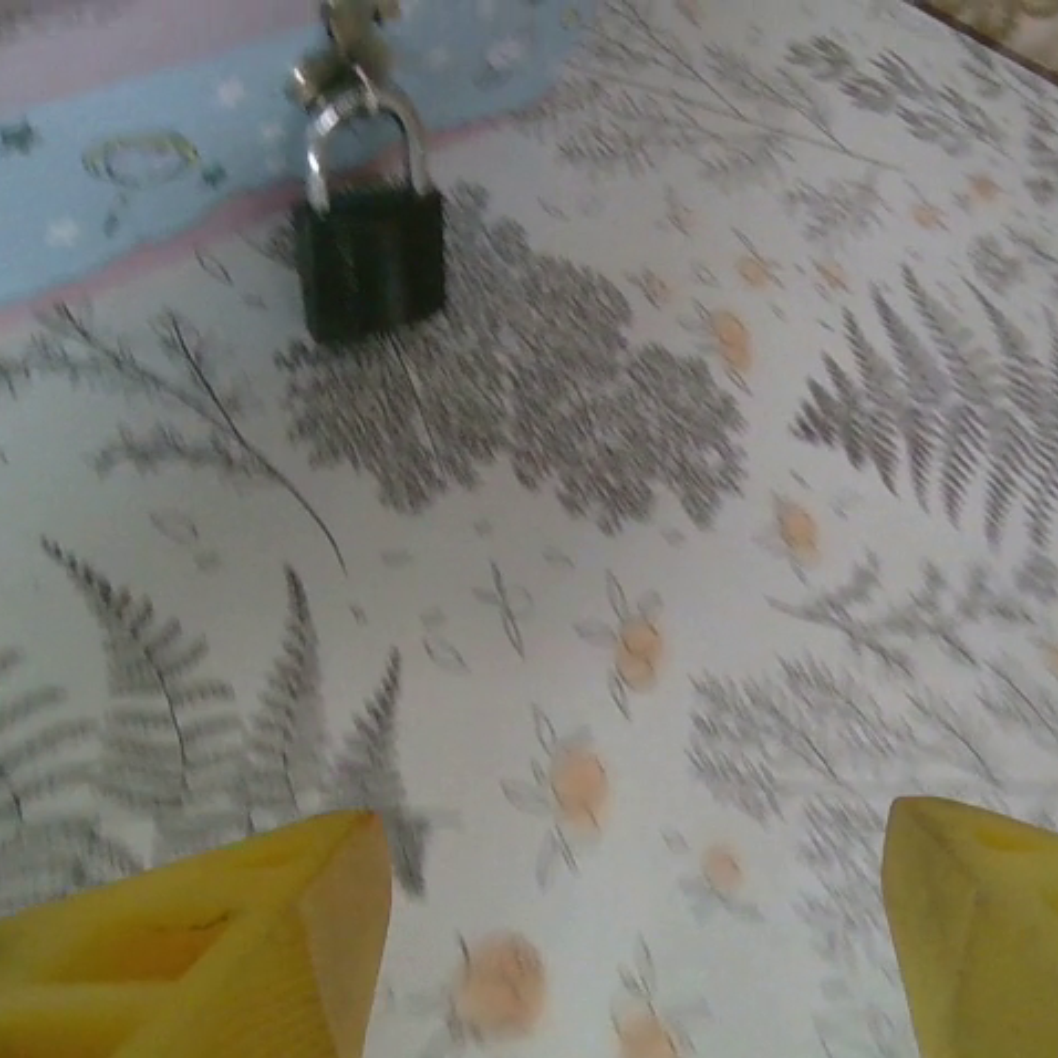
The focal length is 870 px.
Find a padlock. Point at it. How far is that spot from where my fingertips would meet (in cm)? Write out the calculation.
Where the fingertips would meet: at (637, 848), depth ≈ 9.4 cm
Padlock: at (370, 237), depth ≈ 18.1 cm
Ahead = object depth − fingertip depth = 18.1 − 9.4 = 8.7 cm
Right of the fingertips ≈ -5.4 cm
Down from the fingertips ≈ -9.6 cm
Straight-line distance = √(ahead² + right² + down²) = √(8.7² + (-5.4)² + (-9.6)²) = 14.0 cm
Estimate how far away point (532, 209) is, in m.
0.23
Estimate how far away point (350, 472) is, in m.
0.19
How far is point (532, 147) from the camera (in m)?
0.24
